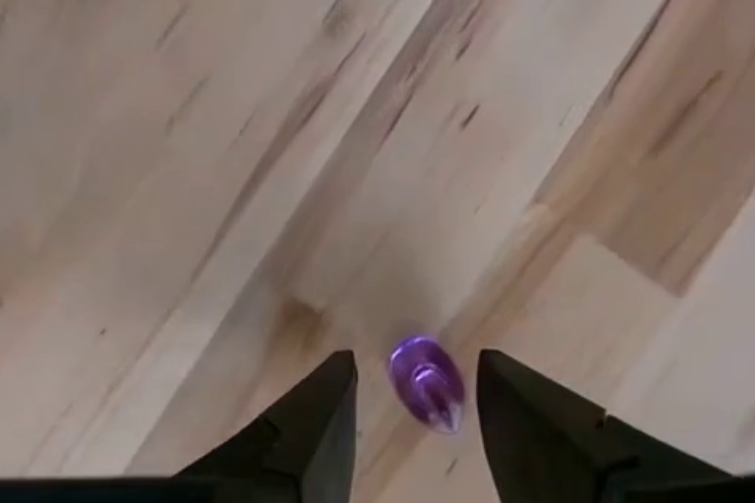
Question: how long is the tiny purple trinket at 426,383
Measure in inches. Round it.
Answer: 1 inch

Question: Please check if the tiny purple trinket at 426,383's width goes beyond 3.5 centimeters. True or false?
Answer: False

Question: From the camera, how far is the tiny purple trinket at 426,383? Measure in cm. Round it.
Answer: 12 centimeters

